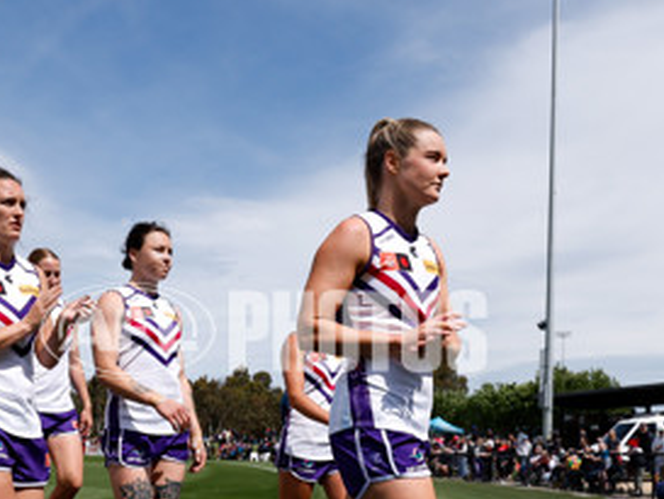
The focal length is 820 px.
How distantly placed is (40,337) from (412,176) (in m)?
1.84

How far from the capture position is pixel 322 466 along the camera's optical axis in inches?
203

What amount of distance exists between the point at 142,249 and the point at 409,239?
79.3 inches

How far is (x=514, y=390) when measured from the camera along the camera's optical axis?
74822 millimetres

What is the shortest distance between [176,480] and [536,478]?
2789cm

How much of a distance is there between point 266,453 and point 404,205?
2012 inches

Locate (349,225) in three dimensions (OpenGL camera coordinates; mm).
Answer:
(57, 84, -3082)

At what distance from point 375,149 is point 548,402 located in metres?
34.3

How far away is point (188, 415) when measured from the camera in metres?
4.41

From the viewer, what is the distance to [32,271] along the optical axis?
147 inches

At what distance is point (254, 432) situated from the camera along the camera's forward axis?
7352cm

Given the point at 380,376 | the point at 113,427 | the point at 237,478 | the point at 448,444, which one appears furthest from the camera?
the point at 448,444

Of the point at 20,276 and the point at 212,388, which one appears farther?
the point at 212,388

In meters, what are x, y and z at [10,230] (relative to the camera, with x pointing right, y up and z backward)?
(-1.43, 0.09, -3.56)

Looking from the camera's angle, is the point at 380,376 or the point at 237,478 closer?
the point at 380,376

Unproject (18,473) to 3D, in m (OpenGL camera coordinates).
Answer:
(-1.38, -0.98, -3.41)

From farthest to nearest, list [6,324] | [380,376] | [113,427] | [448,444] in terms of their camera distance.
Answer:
[448,444] > [113,427] > [6,324] > [380,376]

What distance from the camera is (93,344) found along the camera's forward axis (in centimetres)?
429

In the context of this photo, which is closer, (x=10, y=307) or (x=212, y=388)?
(x=10, y=307)

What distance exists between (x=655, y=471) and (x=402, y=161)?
2133 cm

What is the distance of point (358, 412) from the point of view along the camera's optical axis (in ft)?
9.52

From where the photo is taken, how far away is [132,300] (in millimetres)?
4573

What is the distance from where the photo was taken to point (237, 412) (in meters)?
72.4
